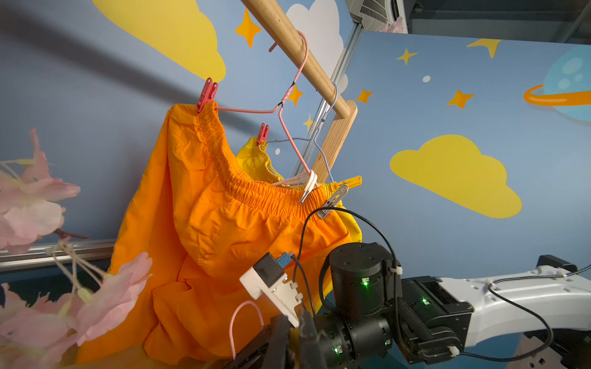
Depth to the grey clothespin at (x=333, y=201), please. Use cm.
28.9cm.

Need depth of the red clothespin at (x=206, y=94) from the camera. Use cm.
33.9cm.

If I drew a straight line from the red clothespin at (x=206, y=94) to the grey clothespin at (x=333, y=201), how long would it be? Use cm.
26.3cm.

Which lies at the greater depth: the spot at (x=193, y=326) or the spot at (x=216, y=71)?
The spot at (x=216, y=71).

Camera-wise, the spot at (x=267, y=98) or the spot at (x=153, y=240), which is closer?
The spot at (x=153, y=240).

